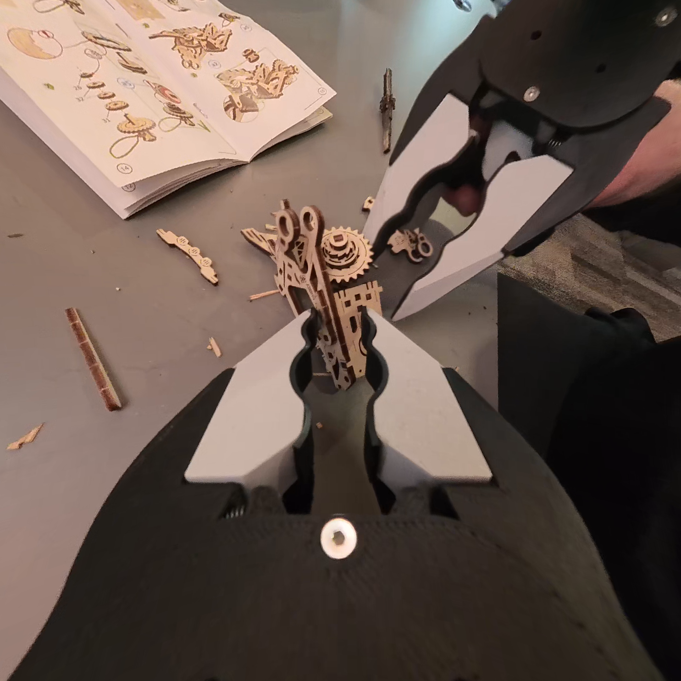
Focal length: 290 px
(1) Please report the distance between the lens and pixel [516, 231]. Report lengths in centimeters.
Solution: I'd estimate 13.1 cm.
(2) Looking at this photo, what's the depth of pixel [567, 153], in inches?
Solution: Depth: 4.8 in.
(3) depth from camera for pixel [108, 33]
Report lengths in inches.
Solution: It's 7.0 in away.
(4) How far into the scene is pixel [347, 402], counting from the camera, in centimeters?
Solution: Its depth is about 16.8 cm.
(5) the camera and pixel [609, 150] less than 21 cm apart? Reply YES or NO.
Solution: YES
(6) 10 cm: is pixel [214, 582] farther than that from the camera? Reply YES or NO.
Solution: NO
